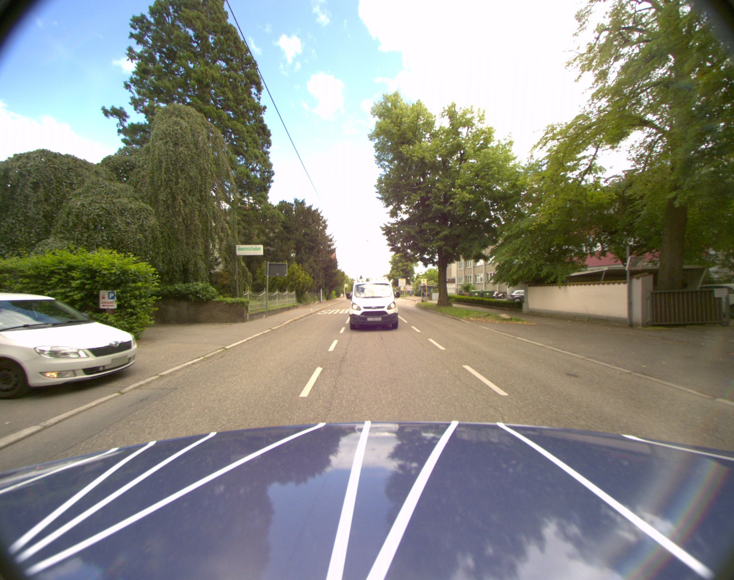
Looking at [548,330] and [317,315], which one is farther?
[317,315]

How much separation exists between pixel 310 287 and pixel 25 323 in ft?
63.2

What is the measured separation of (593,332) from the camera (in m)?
9.34

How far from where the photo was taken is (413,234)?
18705mm

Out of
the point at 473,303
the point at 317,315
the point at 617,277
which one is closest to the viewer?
the point at 617,277

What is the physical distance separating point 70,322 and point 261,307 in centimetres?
1012

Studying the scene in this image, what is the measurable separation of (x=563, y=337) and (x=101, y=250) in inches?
603

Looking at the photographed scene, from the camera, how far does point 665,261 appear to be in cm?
955

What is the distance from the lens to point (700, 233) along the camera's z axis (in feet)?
36.1

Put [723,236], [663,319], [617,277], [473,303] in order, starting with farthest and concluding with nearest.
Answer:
[473,303] > [617,277] > [723,236] > [663,319]

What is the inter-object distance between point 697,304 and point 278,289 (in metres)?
23.4

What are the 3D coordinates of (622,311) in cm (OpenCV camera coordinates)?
(988, 74, 1002)

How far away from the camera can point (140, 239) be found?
8.71m

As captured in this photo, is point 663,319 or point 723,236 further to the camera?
point 723,236

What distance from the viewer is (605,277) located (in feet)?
44.2

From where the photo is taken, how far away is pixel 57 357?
3.90 m

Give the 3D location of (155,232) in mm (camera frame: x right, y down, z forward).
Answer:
(-7477, -2124, 9031)

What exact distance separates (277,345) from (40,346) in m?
4.98

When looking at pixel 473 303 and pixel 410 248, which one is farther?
pixel 473 303

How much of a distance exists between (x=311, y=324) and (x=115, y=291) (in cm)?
770

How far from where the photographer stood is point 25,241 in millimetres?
7844

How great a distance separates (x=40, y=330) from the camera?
15.1 feet

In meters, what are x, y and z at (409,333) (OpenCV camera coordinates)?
(1.59, 1.57, 9.94)
